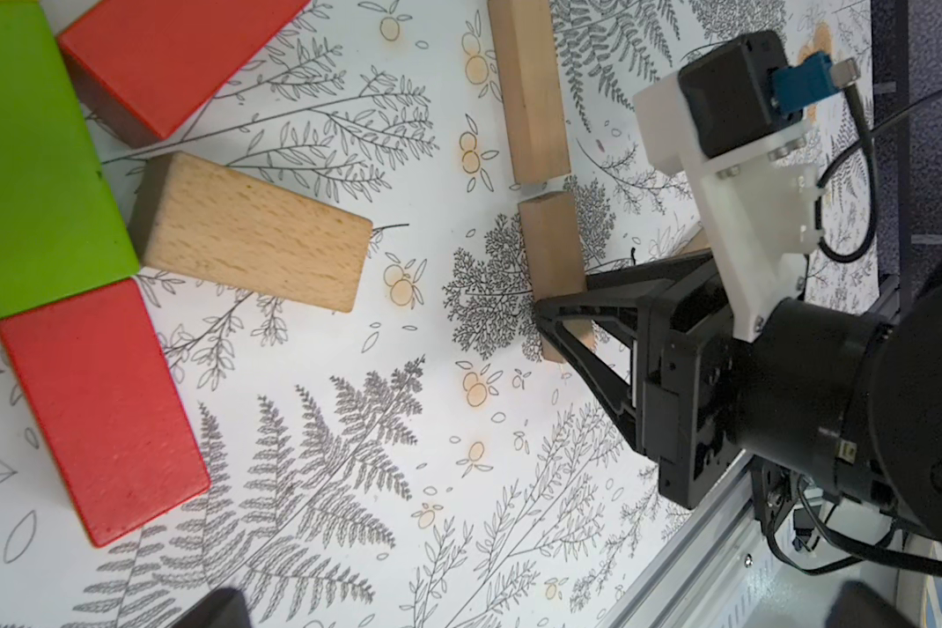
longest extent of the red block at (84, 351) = 5.6 centimetres
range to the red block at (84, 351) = 14.0 centimetres
